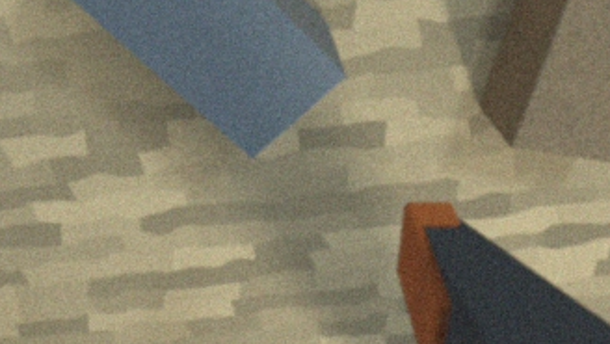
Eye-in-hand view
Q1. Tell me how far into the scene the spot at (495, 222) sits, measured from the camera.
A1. 13.2 inches or so.

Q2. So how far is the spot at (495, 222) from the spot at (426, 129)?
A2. Best guess: 2.6 inches.

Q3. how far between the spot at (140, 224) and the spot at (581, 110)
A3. About 8.1 inches.

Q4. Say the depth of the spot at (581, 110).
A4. It's 10.2 inches away.

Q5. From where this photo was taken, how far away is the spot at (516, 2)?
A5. I'd estimate 10.9 inches.

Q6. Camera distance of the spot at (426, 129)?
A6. The camera is 12.1 inches from the spot at (426, 129).

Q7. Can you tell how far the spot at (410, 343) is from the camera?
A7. About 14.7 inches.

